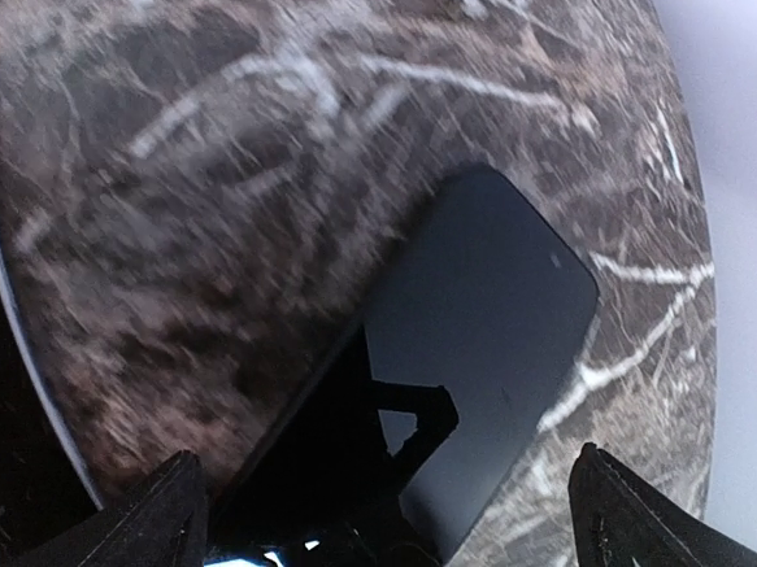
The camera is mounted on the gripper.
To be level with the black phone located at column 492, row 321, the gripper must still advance 0.050 m.
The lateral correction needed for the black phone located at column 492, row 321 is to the right.
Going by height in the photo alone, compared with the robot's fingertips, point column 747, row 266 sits higher.
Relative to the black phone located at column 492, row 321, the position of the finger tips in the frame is lower.
